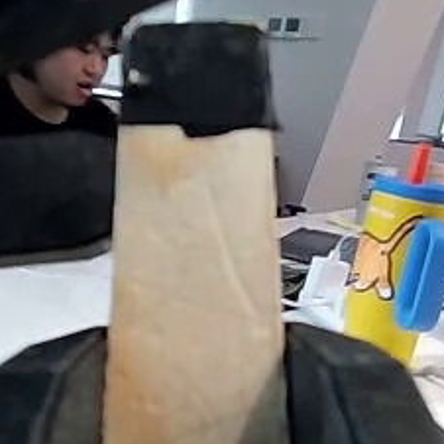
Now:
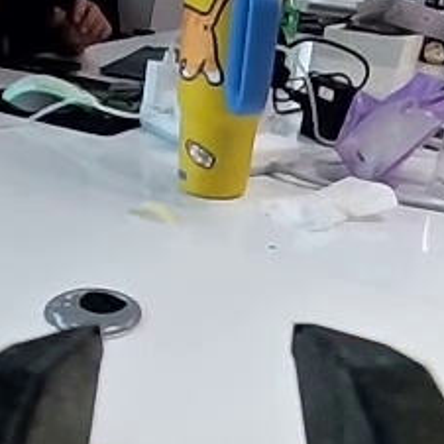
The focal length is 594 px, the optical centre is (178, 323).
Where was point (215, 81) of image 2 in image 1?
[385, 296]
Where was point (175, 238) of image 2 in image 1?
hidden
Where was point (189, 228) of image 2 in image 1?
hidden
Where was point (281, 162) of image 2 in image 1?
[437, 366]
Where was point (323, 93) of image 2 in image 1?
out of view
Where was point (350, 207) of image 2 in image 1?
out of view
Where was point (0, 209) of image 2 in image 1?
hidden
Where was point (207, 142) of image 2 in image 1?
hidden
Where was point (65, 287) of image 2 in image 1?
out of view
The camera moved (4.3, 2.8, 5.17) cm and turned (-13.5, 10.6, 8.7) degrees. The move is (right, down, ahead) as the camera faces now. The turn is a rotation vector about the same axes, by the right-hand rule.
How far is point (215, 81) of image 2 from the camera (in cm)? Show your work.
In image 1: (385, 296)
Lens distortion: small
Corrected for the turn = (385, 296) rotated by (13.5, -10.6, -8.7) degrees = (257, 133)
Disparity in y = 133 - 81 = 52 px
Pixels from centre = 133 - 323 = -190 px
Depth = (focal length × move down - pixels from centre × move ahead) / disparity = (594 × 2.8 - (-190) × 5.17) / 52 = (1663.2 - (-982.3)) / 52 = 2645.5 / 52 = 50.9 cm
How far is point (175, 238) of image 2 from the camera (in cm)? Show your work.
In image 1: hidden, so can't triangulate
Depth by eye ≈ 47.6 cm
